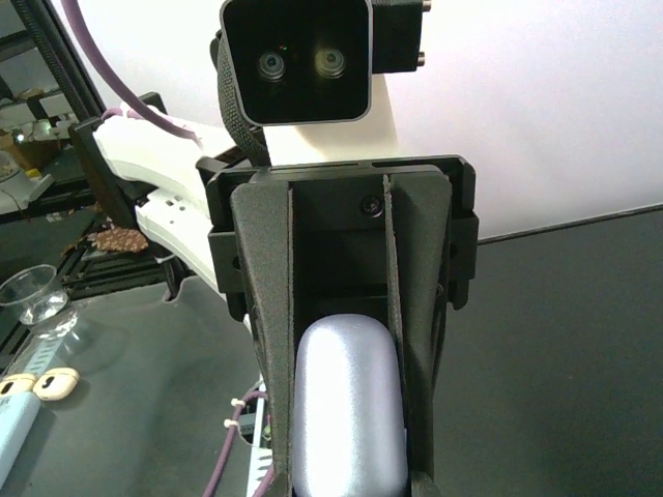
point (x=82, y=360) z-depth: 659 mm
point (x=491, y=261) z-depth: 645 mm
point (x=164, y=353) z-depth: 635 mm
